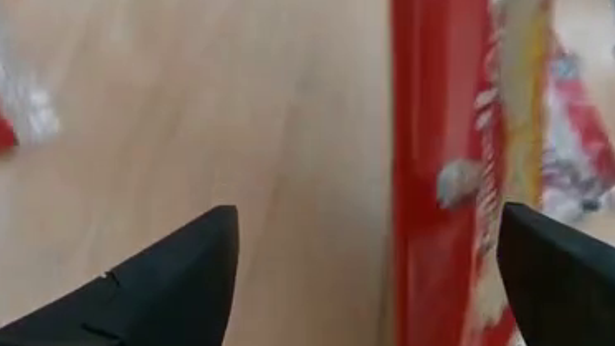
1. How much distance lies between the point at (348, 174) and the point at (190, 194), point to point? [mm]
65 millimeters
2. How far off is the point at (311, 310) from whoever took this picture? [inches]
6.7 inches
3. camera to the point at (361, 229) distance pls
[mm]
197 millimeters
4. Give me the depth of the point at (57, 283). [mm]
136 millimeters
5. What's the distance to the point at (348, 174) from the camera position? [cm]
20.6 centimeters
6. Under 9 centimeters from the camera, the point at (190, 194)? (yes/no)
No
